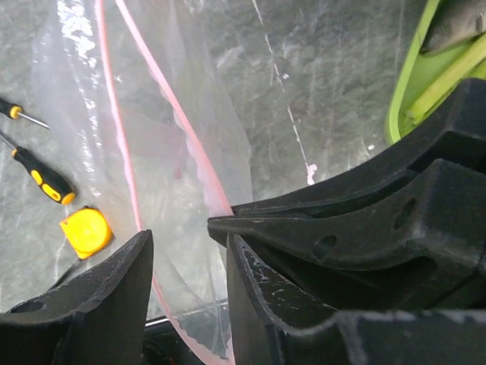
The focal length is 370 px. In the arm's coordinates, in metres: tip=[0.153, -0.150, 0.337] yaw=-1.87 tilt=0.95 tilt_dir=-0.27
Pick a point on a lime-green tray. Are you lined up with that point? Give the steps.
Lime-green tray: pixel (423, 66)
Spot straight below the gripper: (209, 225)
Gap right in the picture ≈ 0.264 m
Gap up in the picture ≈ 0.201 m
Picture right, in the arm's axes = (cos(yaw), sin(yaw)) = (cos(-1.87), sin(-1.87)) = (-0.295, -0.956)
Picture up, in the arm's axes = (-sin(yaw), cos(yaw)) = (0.956, -0.295)
Move = gap right × picture right + gap up × picture up = 0.264 × (-0.295, -0.956) + 0.201 × (0.956, -0.295) = (0.114, -0.312) m
Goal = tip + move = (0.153, -0.150) + (0.114, -0.312) = (0.267, -0.462) m
Length of the move = √(0.114² + (-0.312)²) = 0.332 m
Lined up (within 0.02 m)? 0.332 ≥ 0.02, so no
